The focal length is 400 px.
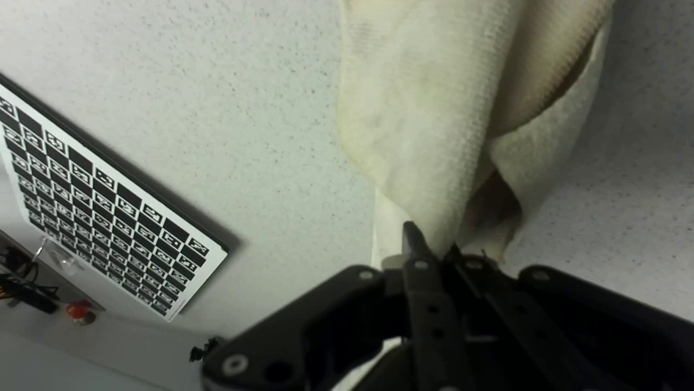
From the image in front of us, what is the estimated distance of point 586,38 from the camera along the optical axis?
0.13 metres

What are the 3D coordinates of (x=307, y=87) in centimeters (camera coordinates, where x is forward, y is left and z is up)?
(25.5, 2.7, 7.0)

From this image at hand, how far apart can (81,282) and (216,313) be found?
42.2cm

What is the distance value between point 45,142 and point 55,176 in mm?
73

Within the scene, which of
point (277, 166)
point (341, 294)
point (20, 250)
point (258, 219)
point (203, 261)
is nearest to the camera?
point (341, 294)

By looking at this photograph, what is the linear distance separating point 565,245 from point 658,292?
0.07 meters

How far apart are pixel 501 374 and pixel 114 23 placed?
1.043 feet

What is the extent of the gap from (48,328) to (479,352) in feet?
4.72

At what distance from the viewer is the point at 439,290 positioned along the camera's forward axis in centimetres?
10.8

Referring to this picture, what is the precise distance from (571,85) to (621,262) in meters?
0.18

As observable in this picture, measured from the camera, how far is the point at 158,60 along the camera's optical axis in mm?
289

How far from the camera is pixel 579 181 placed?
9.04 inches

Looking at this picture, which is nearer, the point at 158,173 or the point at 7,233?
the point at 158,173

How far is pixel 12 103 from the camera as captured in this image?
0.40m

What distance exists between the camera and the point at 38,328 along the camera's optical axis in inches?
46.42

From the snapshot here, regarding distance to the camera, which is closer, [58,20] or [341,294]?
[341,294]

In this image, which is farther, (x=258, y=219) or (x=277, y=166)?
(x=258, y=219)

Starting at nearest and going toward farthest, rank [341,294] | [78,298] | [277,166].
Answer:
1. [341,294]
2. [277,166]
3. [78,298]

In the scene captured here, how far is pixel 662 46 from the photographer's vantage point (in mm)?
168

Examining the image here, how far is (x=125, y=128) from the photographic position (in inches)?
14.51

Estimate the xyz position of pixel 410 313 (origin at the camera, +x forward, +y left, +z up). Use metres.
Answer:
(0.097, -0.015, -0.028)

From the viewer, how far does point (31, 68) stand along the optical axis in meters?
0.36

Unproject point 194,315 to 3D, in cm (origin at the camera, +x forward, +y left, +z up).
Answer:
(73.0, 28.3, -21.9)
